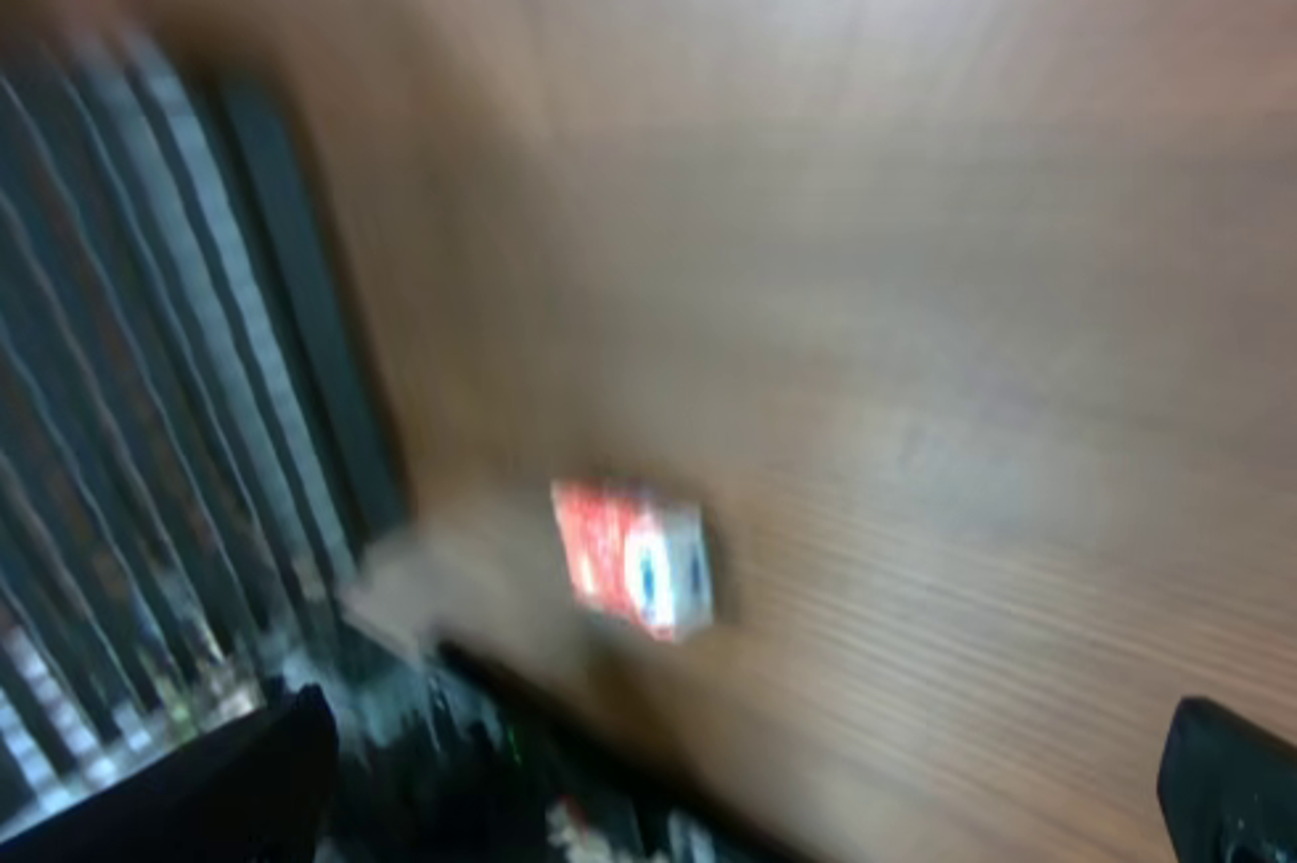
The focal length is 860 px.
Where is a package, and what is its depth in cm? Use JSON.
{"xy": [631, 530], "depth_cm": 37.2}
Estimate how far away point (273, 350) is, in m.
0.49
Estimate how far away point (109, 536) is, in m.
0.43
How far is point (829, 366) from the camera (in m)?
0.29
